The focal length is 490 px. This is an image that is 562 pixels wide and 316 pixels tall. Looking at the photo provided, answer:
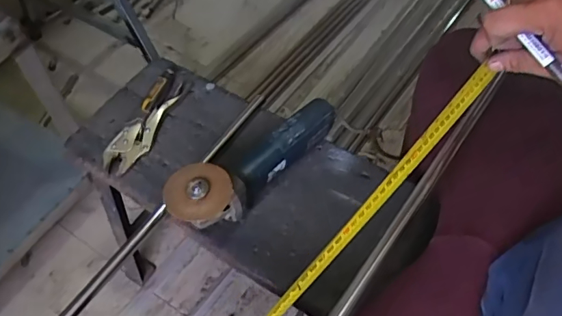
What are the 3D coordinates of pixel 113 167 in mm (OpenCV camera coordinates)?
(-263, 14, 760)

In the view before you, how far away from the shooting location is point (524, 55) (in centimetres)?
44.8

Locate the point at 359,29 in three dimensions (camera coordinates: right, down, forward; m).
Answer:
(0.226, -0.366, 1.386)

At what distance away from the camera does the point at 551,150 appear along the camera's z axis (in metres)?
0.530

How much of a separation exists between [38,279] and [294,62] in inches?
32.79

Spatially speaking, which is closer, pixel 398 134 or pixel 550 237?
pixel 550 237

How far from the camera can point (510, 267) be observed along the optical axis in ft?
1.383

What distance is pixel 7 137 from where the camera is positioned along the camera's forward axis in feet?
3.637

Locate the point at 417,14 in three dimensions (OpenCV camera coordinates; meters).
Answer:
(0.393, -0.413, 1.399)

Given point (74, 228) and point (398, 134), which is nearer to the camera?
point (74, 228)

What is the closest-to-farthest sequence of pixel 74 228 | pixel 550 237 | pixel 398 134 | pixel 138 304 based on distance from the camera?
pixel 550 237
pixel 138 304
pixel 74 228
pixel 398 134

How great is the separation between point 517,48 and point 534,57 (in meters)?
0.019

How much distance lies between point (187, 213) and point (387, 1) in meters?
1.061

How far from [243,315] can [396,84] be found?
0.678 m

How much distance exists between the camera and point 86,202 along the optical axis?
1.154 m

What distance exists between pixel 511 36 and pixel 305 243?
1.209ft

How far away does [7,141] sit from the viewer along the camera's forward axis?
3.646 feet

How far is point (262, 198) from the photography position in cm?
72.2

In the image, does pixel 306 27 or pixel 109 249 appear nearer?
pixel 109 249

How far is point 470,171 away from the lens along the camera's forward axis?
54.8 cm

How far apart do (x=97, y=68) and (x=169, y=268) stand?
688 millimetres

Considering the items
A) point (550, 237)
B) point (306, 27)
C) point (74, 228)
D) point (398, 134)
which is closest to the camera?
point (550, 237)

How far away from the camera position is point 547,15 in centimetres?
40.7
